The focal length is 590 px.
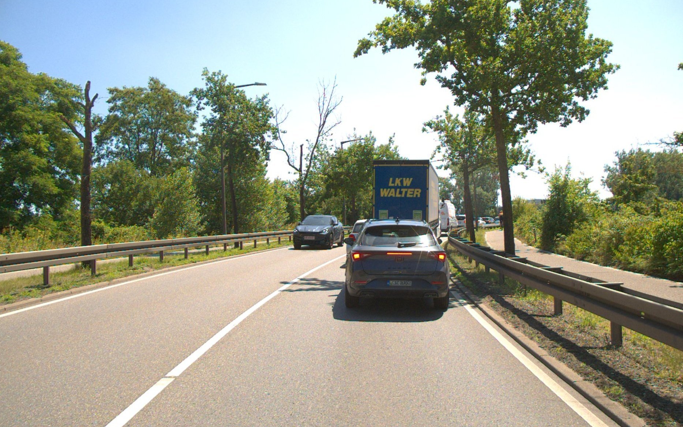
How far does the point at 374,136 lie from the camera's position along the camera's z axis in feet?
163

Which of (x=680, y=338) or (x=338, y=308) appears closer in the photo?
(x=680, y=338)

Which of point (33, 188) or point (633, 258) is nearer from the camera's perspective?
point (633, 258)

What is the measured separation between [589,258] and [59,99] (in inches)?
1154

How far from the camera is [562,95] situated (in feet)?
48.7

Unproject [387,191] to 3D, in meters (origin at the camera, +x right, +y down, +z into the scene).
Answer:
(2.11, -0.97, 26.91)

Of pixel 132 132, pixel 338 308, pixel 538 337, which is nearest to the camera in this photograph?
pixel 538 337

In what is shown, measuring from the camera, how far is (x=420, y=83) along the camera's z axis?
1782 centimetres

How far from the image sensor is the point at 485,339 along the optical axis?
7412 millimetres

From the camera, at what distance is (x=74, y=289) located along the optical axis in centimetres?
1146

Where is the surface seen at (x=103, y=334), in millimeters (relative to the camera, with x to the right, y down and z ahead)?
(-3007, 1456, 7515)

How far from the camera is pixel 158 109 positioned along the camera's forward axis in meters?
54.5

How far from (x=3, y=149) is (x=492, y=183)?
27.1 m

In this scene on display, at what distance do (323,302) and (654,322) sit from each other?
20.8ft

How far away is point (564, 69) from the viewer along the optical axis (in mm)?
14067

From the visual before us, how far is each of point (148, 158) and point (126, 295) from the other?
41507mm

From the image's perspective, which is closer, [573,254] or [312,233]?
[573,254]

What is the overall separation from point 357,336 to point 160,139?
159 feet

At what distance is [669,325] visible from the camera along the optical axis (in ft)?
15.5

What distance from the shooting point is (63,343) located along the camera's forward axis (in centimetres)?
704

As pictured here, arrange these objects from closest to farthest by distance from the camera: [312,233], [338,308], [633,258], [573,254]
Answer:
[338,308] → [633,258] → [573,254] → [312,233]

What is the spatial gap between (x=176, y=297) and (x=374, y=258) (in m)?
4.08

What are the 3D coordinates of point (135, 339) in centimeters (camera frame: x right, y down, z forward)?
(-251, 147, 723)
